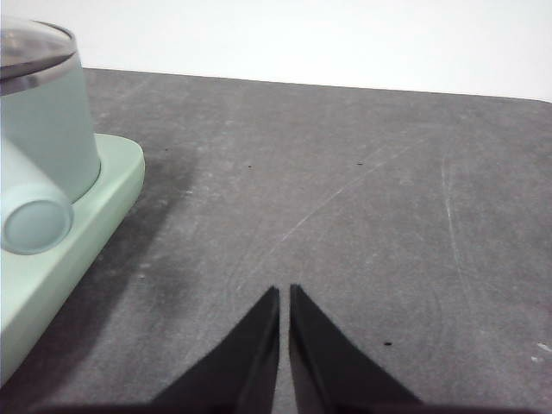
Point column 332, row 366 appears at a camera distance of 77 mm.
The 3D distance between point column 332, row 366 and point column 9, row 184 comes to 146 mm.
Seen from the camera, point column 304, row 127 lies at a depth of 533 mm.
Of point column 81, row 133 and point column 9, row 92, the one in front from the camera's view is point column 9, row 92.
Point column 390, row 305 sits 276 mm from the camera.
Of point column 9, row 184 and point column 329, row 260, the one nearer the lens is point column 9, row 184.
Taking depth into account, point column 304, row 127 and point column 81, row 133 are 325 mm apart.
